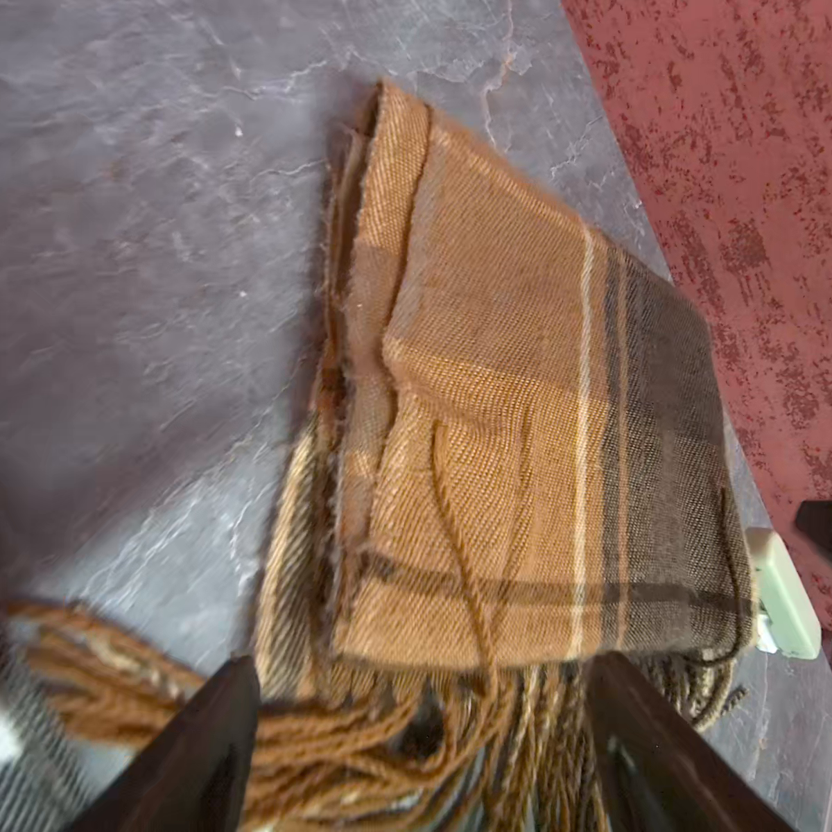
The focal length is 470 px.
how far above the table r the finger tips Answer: 8.6 centimetres
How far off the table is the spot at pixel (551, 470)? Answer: 2.2 centimetres
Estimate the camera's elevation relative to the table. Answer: 17.2 centimetres
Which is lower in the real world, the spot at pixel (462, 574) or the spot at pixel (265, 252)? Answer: the spot at pixel (265, 252)
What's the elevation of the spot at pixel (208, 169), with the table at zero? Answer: 0.0 centimetres
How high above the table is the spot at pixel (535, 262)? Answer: 2.3 centimetres
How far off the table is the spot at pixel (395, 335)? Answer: 2.0 centimetres
